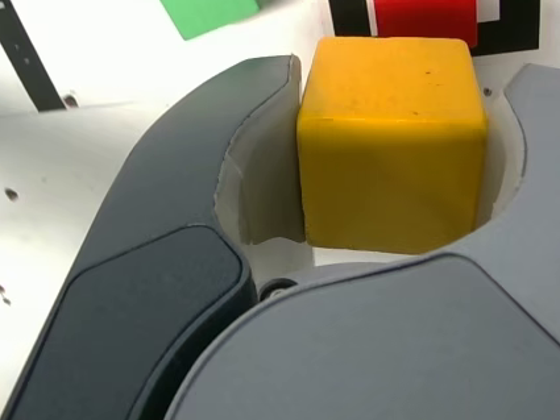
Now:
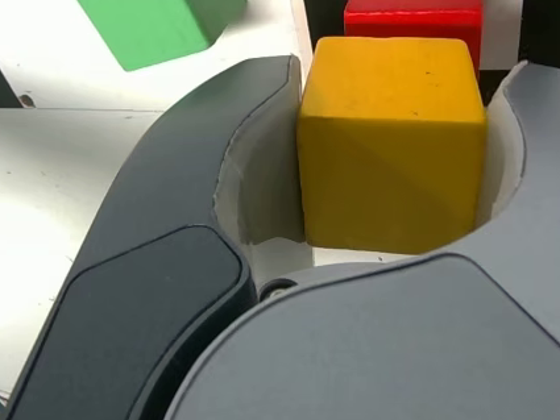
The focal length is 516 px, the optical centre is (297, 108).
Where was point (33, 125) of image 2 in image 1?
[73, 127]
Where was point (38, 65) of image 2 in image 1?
[84, 64]
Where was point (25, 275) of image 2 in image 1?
[49, 295]
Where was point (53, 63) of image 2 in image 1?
[98, 61]
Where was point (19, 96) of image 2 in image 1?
[62, 98]
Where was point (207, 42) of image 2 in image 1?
[258, 6]
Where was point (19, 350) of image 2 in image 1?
hidden
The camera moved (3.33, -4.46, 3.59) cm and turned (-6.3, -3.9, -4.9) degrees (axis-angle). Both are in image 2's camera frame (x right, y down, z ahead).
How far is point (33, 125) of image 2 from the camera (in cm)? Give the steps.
Match in image 1: (73, 127)
Lens distortion: small
Corrected for the turn = (73, 127) rotated by (6.3, 3.9, 4.9) degrees = (114, 53)
Shift in x = 114 − 33 = 81 px
Pixels from centre = 114 − 297 = -183 px
Depth = (focal length × move right − pixels from centre × move ahead) / shift = (516 × 3.33 − (-183) × 3.59) / 81 = (1718.28 − (-656.97)) / 81 = 2375.25 / 81 = 29.3 cm
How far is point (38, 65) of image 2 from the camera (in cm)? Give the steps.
Match in image 1: (84, 64)
Lens distortion: small
Corrected for the turn = (84, 64) rotated by (6.3, 3.9, 4.9) degrees = (128, -9)
Shift in x = 128 − 38 = 90 px
Pixels from centre = 128 − 297 = -169 px
Depth = (focal length × move right − pixels from centre × move ahead) / shift = (516 × 3.33 − (-169) × 3.59) / 90 = (1718.28 − (-606.71)) / 90 = 2324.99 / 90 = 25.8 cm
